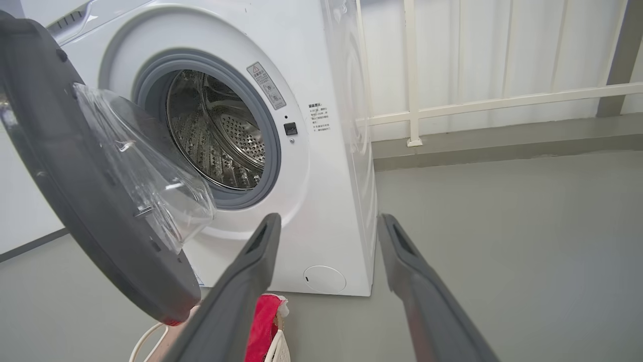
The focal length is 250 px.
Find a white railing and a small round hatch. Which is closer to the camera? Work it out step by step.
White railing: pixel (452, 106), depth ≈ 107.2 cm
Small round hatch: pixel (324, 279), depth ≈ 56.6 cm
Comparison: 56.6 < 107.2
Closer: small round hatch
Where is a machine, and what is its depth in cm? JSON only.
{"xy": [326, 151], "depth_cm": 41.3}
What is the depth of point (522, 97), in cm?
101.4
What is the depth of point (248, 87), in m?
0.412
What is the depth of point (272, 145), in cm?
45.3
